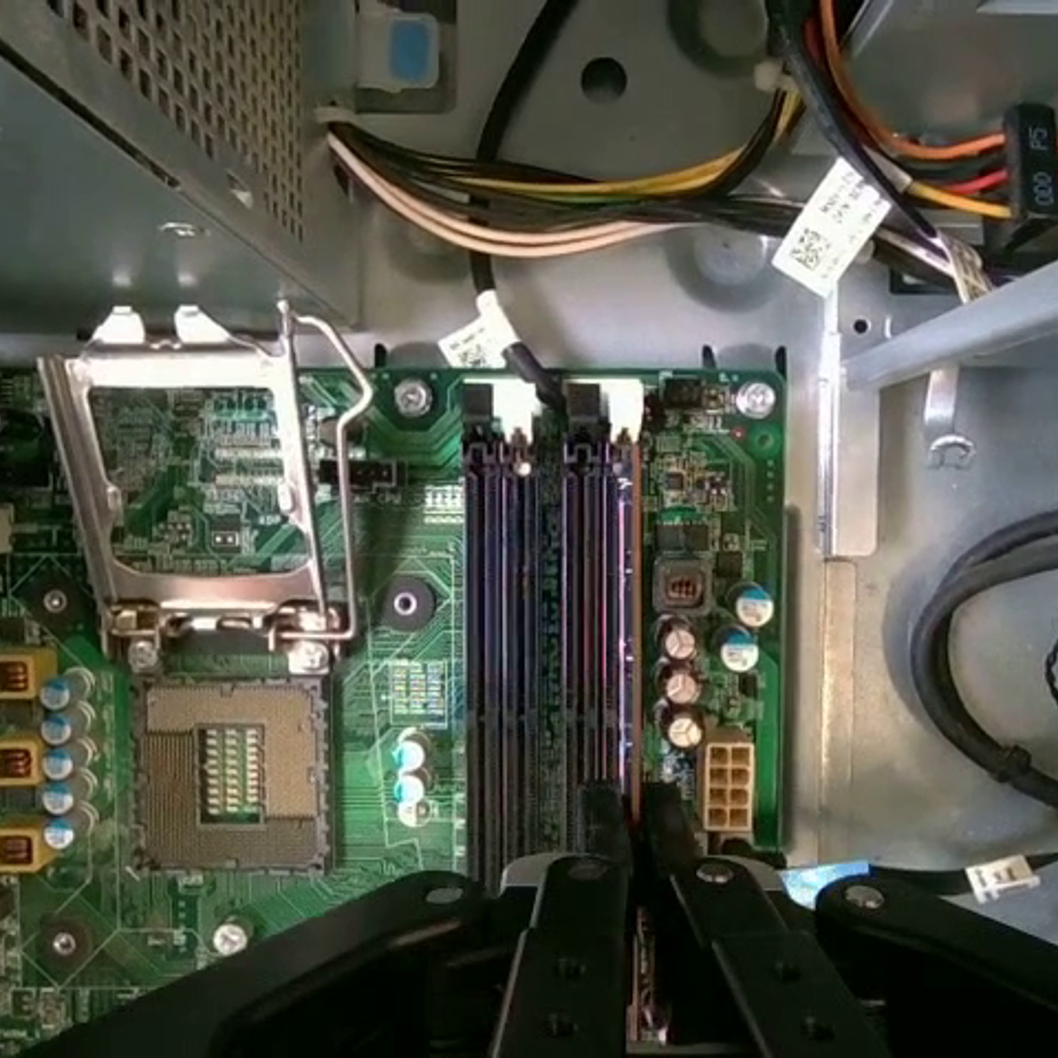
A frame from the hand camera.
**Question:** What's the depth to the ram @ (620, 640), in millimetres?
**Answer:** 172 mm

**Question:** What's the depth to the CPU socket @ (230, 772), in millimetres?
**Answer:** 185 mm

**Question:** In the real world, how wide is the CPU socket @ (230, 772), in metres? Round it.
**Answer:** 0.04 m

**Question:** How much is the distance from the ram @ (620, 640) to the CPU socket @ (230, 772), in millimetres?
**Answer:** 89 mm

